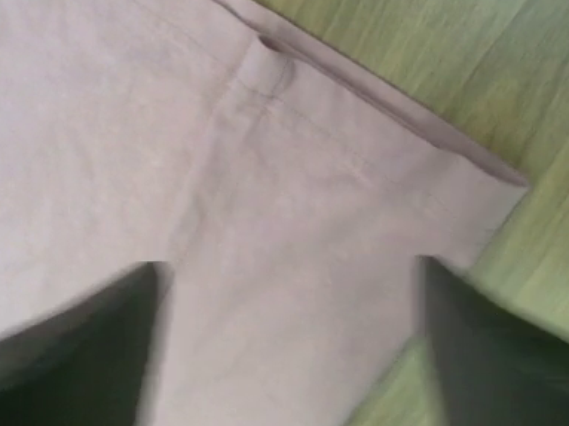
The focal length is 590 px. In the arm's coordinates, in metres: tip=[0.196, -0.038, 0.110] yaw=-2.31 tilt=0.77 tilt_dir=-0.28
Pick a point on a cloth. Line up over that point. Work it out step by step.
Cloth: pixel (77, 109)
Spot straight below the gripper: (388, 204)
Error right in the image ≈ -0.152 m
Error up in the image ≈ 0.036 m
Image right, in the arm's axes = (cos(yaw), sin(yaw)) = (cos(-2.31), sin(-2.31)) = (-0.674, -0.739)
Image up, in the arm's axes = (-sin(yaw), cos(yaw)) = (0.739, -0.674)
Move = error right × image right + error up × image up = -0.152 × (-0.674, -0.739) + 0.036 × (0.739, -0.674) = (0.129, 0.088) m
Target = tip + move = (0.196, -0.038) + (0.129, 0.088) = (0.325, 0.050) m
Distance to move = √(0.129² + 0.088²) = 0.156 m
Lined up before moving (within 0.02 m)? 0.156 ≥ 0.02, so no
